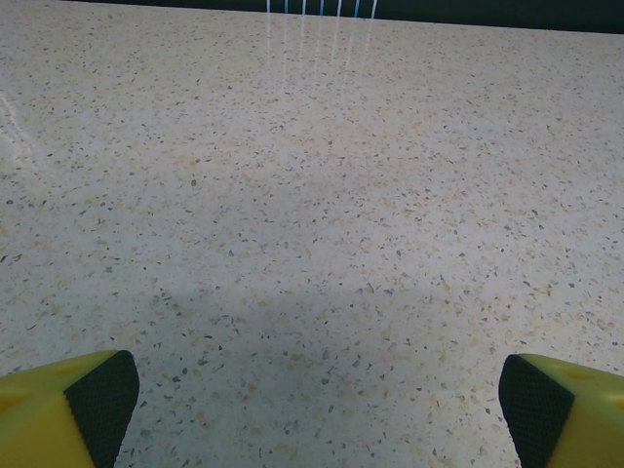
range offset the point at column 306, row 51 behind the point at column 424, row 367 (inches)	6.7
lens-to-point at column 312, row 71 distance (inches)	12.5
the point at column 290, row 196 camera distance (inches)	9.0
range to the point at column 618, row 368 (inches)	7.0
